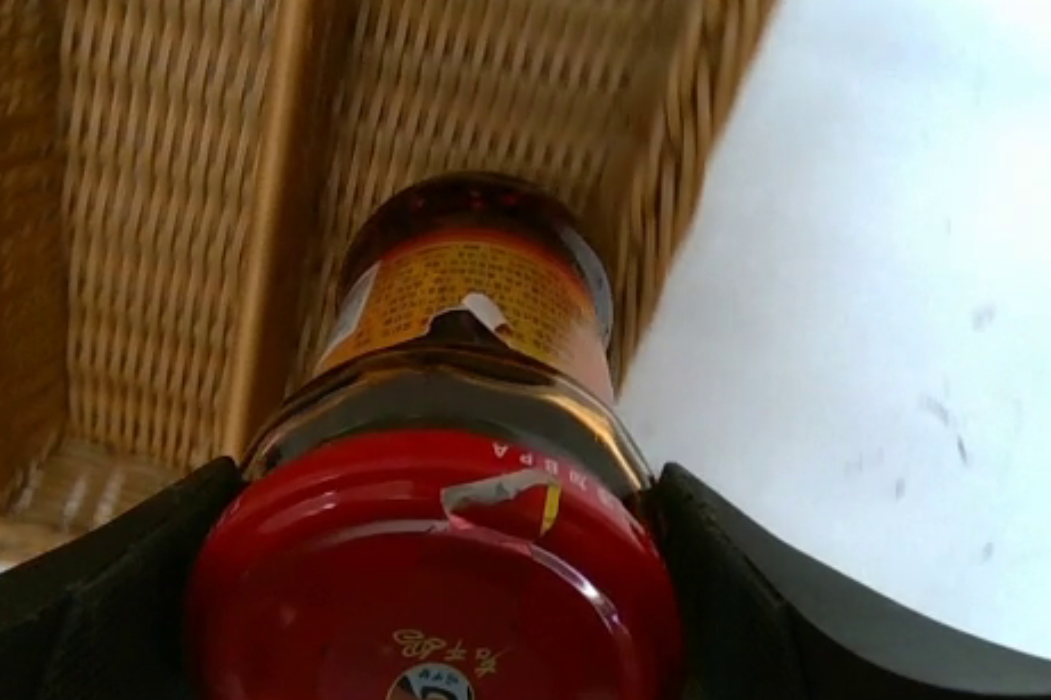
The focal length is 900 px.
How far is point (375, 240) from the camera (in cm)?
19.1
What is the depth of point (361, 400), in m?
0.114
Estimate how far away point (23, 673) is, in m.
0.080
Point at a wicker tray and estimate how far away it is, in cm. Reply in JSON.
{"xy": [99, 78], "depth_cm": 26.8}
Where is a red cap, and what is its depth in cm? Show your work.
Position in the image: (432, 619)
Edges: (188, 630), (675, 630)
Apparent span = 675 - 188 = 487 px
True span ≈ 6.0 cm
Distance = focal length * true span / apparent span = 900 * 6.0 / 487 = 11.1 cm
